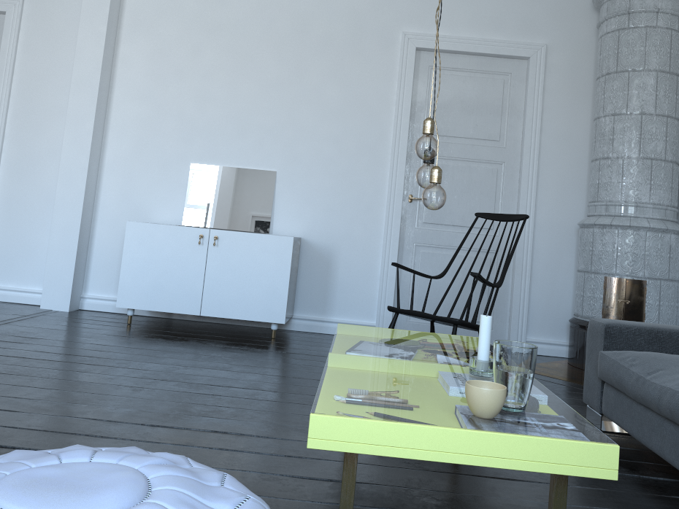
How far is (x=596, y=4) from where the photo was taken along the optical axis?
478 cm

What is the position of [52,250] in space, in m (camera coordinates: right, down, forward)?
(-2.20, -0.04, 5.01)

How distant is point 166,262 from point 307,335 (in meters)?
1.18

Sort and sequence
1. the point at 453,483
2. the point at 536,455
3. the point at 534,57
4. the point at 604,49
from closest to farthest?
the point at 536,455, the point at 453,483, the point at 604,49, the point at 534,57

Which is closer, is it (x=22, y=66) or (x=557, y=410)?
(x=22, y=66)

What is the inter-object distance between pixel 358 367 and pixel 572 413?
126 inches

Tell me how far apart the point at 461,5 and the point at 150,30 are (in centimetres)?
256

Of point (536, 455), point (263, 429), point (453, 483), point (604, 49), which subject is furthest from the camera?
point (604, 49)

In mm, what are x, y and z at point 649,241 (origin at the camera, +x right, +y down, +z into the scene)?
(2107, -87, 4352)

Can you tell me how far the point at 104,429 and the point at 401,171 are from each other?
129 inches

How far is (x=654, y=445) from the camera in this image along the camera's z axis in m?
2.41

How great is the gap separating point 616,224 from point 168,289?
3159 millimetres

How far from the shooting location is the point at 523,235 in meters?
5.05

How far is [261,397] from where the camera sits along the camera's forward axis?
3006 millimetres

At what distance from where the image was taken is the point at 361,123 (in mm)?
5100

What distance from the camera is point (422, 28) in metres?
5.07

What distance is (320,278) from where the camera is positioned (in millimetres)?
5140

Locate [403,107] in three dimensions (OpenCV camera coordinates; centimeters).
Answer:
(51, -118, 507)

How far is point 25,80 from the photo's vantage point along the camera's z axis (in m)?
5.19

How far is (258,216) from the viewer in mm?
5106

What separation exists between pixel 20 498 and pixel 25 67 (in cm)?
520

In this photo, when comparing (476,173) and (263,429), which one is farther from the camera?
(476,173)

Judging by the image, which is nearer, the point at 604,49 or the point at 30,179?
the point at 604,49
